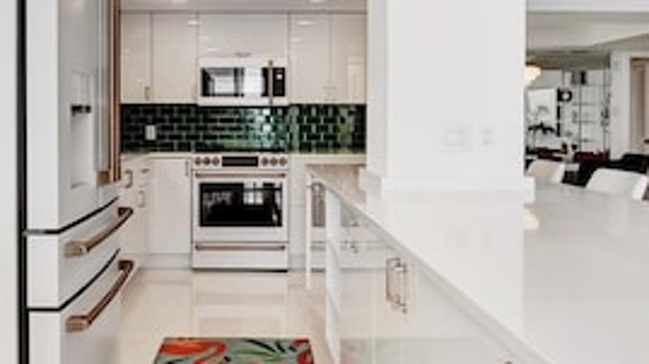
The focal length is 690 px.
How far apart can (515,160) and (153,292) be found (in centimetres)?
277

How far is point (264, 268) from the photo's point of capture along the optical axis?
5.49 m

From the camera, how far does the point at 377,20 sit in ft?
9.60

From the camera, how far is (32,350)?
1.92 m

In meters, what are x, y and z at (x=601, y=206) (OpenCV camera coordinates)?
(0.90, 0.07, 2.40)

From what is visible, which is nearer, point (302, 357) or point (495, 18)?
point (495, 18)

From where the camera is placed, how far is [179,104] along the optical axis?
19.2ft

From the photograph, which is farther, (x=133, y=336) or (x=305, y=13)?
(x=305, y=13)

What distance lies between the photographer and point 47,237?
1.90m

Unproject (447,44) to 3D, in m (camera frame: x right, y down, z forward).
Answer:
(0.48, -0.56, 2.79)

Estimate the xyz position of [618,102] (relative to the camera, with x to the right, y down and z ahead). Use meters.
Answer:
(3.84, -1.10, 9.57)

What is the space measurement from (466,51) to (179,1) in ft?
9.70

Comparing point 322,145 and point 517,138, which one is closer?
point 517,138

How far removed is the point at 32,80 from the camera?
186cm

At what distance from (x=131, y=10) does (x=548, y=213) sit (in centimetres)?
427

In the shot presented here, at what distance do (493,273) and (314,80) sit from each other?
4603mm

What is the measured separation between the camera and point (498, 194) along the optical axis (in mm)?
2680

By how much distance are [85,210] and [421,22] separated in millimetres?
1494

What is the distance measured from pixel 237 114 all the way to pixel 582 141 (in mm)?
8962

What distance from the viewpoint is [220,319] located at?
161 inches

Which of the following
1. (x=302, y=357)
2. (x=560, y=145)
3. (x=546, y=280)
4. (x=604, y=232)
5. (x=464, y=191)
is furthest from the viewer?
(x=560, y=145)

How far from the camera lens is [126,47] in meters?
5.53

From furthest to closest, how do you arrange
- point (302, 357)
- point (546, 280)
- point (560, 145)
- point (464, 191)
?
1. point (560, 145)
2. point (302, 357)
3. point (464, 191)
4. point (546, 280)
